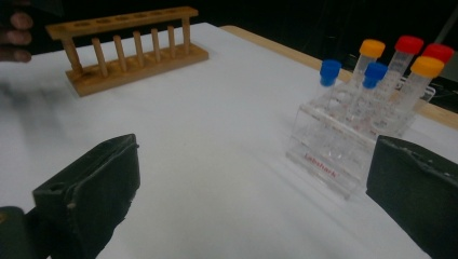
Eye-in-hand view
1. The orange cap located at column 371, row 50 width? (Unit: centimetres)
Close to 2.0 centimetres.
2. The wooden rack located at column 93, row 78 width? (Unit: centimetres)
Close to 10.5 centimetres.
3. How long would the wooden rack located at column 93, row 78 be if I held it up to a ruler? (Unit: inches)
I make the wooden rack located at column 93, row 78 about 8.0 inches.
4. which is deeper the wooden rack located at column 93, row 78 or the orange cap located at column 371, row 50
The farther one is the wooden rack.
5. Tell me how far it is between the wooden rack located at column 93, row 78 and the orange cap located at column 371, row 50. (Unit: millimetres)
Around 377 millimetres, point to point.
